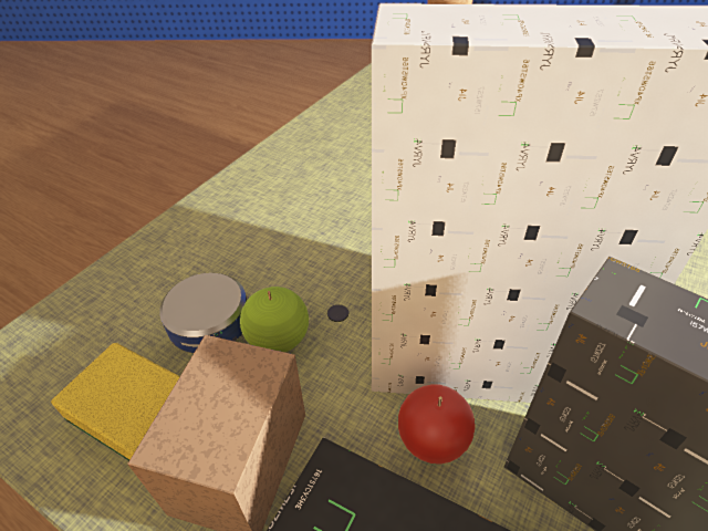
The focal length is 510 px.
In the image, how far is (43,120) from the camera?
2.479m

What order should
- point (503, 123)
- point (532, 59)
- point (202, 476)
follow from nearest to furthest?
1. point (532, 59)
2. point (503, 123)
3. point (202, 476)

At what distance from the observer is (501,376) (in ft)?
1.418

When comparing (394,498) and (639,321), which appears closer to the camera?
(639,321)

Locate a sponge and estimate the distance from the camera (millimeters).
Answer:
(116, 398), 433 millimeters

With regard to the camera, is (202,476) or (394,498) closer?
(202,476)

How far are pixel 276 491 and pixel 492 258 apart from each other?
0.249 meters

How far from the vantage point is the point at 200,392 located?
36.6cm

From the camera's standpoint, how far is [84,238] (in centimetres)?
184.2

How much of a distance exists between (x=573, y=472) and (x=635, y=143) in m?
0.228

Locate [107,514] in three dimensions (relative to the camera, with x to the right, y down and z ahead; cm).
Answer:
(-19.2, 19.5, 39.7)

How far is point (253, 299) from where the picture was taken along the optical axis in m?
0.477

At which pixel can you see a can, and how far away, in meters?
[202, 310], 0.498 meters

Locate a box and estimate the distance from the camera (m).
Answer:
(523, 177), 0.292 m

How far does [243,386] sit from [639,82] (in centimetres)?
30.7

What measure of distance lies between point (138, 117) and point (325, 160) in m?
2.079

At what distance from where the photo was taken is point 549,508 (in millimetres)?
392

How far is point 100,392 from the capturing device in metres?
0.438

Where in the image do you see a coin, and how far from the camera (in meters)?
(337, 313), 0.534 meters

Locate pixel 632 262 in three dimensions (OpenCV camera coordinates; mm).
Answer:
(180, -2, 329)

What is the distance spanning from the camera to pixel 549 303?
364 mm
